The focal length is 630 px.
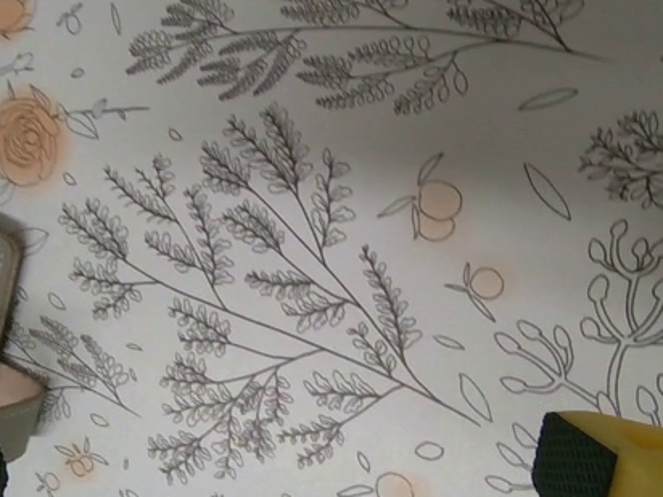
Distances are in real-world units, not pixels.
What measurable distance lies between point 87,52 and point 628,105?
0.132 metres

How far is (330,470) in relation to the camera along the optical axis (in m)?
0.159

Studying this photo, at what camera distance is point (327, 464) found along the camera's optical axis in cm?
15.9

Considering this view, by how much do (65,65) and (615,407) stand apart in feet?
0.522

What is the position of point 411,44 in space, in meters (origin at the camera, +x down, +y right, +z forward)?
(-0.044, 0.017, 0.136)

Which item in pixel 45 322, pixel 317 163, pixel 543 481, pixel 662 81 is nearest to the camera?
pixel 543 481

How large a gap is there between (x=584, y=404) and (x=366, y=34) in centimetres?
9.1

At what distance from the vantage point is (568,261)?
134 millimetres

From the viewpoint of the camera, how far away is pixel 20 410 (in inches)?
6.95

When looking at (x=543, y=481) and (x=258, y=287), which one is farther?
(x=258, y=287)

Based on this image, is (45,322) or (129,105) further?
(45,322)

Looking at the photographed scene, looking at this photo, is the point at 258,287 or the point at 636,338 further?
the point at 258,287

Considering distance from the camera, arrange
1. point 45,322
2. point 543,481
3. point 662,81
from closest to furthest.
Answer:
point 543,481
point 662,81
point 45,322

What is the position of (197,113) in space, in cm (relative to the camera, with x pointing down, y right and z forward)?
(-3.4, -3.4, 15.5)

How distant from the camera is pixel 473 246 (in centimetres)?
13.9

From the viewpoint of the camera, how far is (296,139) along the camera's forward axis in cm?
14.8

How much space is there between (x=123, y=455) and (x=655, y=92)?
6.34 inches

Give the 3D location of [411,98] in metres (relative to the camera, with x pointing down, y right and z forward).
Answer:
(-0.033, 0.017, 0.138)

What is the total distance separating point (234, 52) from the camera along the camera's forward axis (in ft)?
0.490

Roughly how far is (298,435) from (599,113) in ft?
0.330

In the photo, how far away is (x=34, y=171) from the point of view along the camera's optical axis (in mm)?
175

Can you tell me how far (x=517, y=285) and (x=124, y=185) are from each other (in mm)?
102

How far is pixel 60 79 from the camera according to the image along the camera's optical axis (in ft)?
0.548
